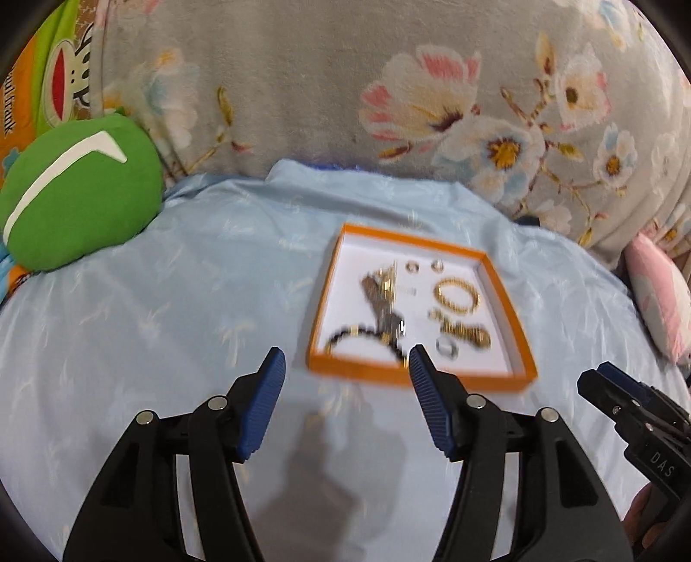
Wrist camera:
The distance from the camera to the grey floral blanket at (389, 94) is 12.6 in.
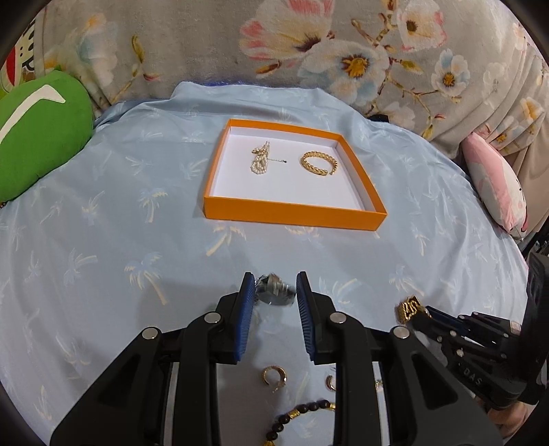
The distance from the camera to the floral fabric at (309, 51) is 13.1 in.
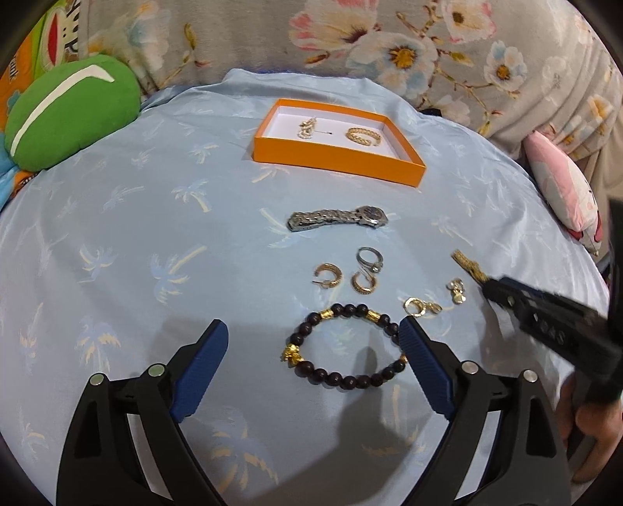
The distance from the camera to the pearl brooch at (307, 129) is 13.0 in.
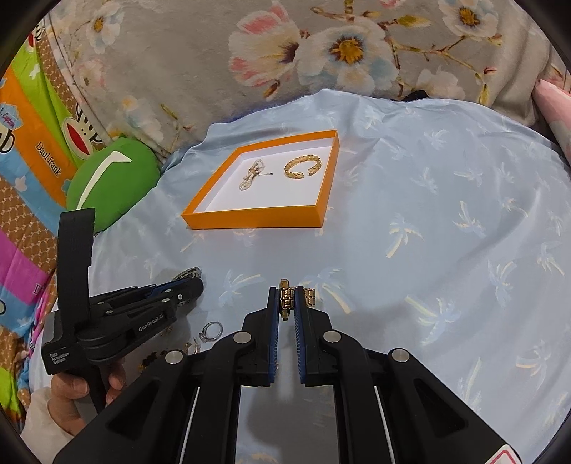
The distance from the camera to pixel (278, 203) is 11.6 in.
